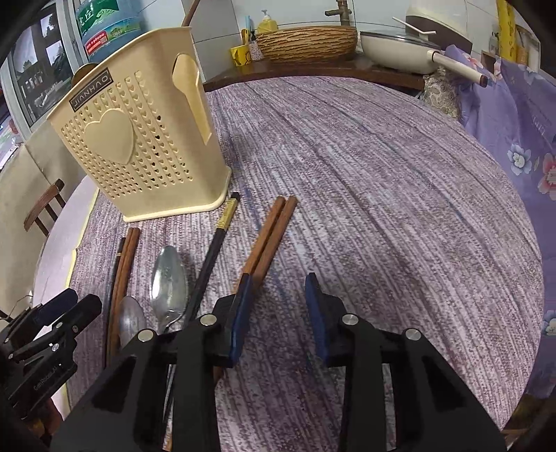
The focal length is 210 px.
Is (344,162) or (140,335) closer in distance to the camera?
(140,335)

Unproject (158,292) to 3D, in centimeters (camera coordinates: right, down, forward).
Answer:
(-8.0, 4.5, 12.2)

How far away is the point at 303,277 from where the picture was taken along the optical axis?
13.3 centimetres

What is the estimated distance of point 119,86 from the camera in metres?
0.09

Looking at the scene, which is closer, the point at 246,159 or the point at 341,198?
the point at 341,198

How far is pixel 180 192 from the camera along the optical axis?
171 mm

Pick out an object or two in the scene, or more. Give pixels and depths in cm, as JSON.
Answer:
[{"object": "big spoon", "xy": [169, 278], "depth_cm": 12.6}, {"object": "small spoon", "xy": [131, 320], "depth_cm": 11.4}, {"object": "tabletop", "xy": [382, 167], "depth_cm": 18.6}]

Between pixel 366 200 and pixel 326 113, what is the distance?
0.18m

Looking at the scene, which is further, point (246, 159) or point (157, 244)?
point (246, 159)

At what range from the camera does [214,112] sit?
352 millimetres

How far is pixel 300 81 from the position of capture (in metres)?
0.41

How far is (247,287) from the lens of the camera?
0.11m

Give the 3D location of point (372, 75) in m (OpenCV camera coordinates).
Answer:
(0.279, -0.439, 0.471)

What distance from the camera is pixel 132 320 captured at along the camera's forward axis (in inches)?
4.48

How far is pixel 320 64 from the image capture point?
54.0 cm

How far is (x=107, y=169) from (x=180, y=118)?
91 millimetres

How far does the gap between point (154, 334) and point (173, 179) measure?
0.422ft

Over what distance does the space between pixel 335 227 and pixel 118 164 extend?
7.26 inches
